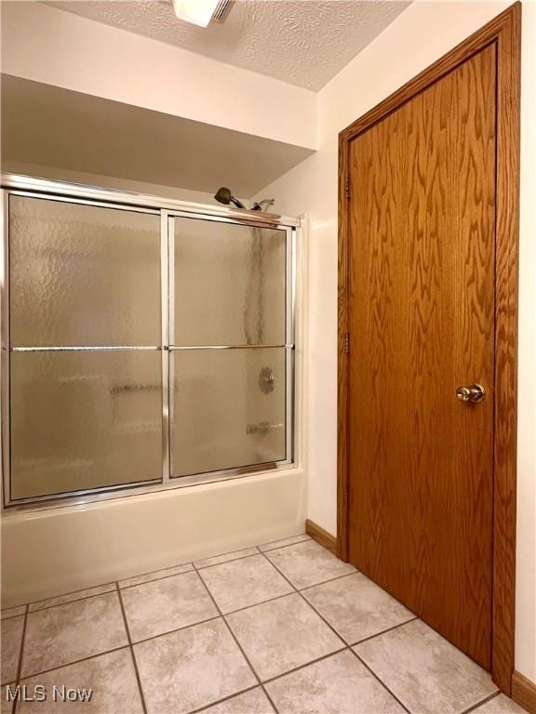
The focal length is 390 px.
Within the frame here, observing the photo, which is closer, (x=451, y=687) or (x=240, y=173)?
(x=451, y=687)

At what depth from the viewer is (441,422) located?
4.78 ft

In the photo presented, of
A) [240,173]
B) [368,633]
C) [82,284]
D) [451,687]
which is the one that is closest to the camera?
[451,687]

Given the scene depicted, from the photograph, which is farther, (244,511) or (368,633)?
(244,511)

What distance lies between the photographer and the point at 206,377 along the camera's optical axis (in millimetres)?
2062

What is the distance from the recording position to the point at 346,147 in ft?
6.25

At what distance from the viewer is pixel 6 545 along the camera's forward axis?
1606mm

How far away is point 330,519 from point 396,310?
115cm

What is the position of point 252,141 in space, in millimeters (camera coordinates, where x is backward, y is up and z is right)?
(-2066, 1136, -81)

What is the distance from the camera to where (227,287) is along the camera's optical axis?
2096 mm

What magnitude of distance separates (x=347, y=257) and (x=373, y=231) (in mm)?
195

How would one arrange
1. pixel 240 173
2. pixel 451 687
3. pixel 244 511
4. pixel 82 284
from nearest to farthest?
1. pixel 451 687
2. pixel 82 284
3. pixel 244 511
4. pixel 240 173

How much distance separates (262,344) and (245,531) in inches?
39.7

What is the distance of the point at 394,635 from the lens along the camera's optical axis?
4.79 feet

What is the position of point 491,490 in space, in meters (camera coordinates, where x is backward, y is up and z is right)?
(-1.28, -0.44, 0.73)

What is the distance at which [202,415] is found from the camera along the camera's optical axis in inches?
81.0

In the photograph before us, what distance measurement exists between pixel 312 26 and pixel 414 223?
0.98m

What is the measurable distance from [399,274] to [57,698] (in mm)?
1874

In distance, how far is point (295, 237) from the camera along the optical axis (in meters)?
2.25

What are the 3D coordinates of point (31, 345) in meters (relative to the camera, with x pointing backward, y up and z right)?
(-1.68, 0.05, -1.01)

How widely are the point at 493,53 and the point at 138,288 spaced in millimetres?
1617

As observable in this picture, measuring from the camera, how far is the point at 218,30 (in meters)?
1.70
